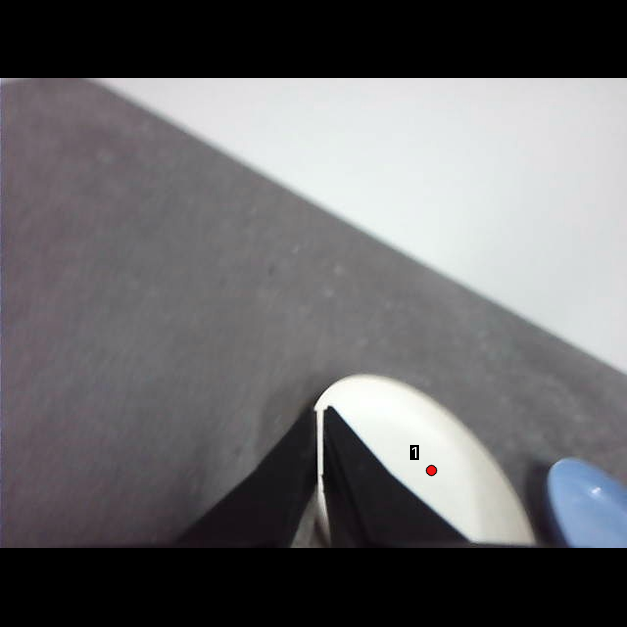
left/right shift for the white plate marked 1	9.4 cm right
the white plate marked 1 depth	38.2 cm
